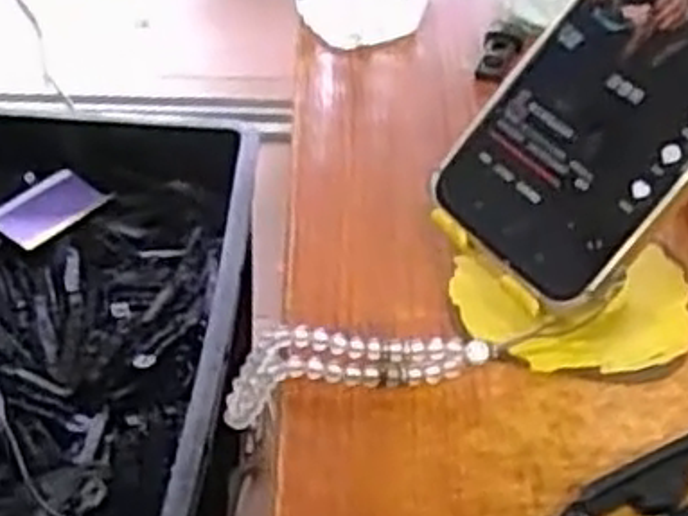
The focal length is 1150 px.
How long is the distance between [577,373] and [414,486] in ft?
0.271

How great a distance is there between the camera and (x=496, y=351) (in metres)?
0.418

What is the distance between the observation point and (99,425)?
829 millimetres

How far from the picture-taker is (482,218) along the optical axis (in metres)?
0.416

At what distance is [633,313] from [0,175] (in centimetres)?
72.1

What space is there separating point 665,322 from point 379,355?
112 mm

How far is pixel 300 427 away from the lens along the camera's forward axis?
399 mm

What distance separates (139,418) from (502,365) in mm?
462

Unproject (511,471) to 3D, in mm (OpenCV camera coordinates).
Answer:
(56, 72, 390)

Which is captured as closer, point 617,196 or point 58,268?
point 617,196

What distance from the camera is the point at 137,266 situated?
962 mm

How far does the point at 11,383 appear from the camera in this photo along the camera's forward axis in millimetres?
859

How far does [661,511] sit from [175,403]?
51.4 cm

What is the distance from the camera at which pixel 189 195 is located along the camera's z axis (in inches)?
40.93

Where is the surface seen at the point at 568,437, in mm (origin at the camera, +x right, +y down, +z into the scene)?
(77, 63, 402)

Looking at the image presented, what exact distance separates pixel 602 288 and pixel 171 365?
1.730ft

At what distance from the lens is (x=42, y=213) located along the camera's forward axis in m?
1.005

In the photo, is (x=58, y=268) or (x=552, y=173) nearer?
(x=552, y=173)

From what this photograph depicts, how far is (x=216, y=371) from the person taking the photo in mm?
824

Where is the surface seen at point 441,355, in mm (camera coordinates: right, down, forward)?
(35, 35, 418)

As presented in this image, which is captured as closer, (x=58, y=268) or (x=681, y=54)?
(x=681, y=54)
